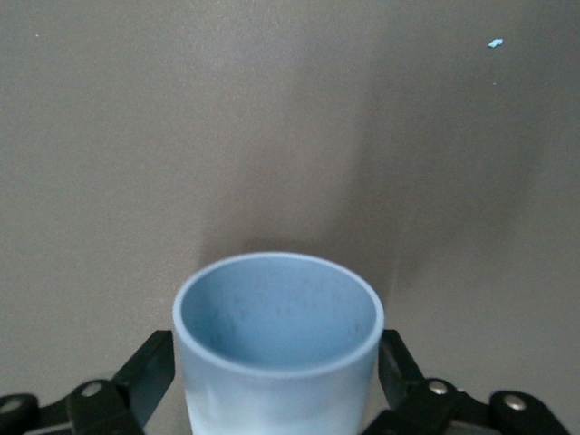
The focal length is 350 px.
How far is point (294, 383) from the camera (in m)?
0.113
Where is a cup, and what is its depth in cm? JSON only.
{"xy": [278, 330], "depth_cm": 17.3}
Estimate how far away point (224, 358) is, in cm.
15.9
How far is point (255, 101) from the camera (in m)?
0.182
